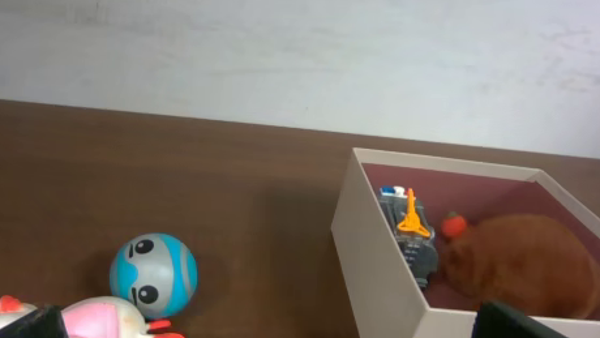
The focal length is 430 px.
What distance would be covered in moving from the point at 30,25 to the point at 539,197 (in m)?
0.612

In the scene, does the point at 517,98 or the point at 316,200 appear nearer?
the point at 316,200

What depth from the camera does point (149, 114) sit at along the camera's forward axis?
593 mm

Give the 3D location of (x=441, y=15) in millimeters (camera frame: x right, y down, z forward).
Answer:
(195, -213, 598)

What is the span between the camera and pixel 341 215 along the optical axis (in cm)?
40.0

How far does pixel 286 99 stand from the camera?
62.2cm

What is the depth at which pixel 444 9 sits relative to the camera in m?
0.595

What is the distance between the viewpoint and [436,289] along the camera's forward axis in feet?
1.240

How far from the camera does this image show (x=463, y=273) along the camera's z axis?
362mm

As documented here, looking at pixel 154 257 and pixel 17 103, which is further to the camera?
pixel 17 103

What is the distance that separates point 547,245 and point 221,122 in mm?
436

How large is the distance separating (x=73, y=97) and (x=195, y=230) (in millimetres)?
322

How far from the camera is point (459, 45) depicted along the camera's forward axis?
2.050 feet

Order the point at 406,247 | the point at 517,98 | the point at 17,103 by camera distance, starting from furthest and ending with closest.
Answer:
1. the point at 517,98
2. the point at 17,103
3. the point at 406,247

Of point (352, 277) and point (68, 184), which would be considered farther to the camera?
point (68, 184)

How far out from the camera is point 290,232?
1.362 ft

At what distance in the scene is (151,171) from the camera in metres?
0.464

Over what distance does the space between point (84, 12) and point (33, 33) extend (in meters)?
0.072

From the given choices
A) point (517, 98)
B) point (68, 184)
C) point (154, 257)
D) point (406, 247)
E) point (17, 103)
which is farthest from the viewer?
point (517, 98)

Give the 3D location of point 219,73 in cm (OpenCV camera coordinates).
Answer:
(-11.2, -13.3, 58.8)

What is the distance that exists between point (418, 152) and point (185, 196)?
1.210ft

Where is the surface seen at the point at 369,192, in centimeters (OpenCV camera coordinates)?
(5.3, 1.8, 33.0)

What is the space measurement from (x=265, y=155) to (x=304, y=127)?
0.399 feet
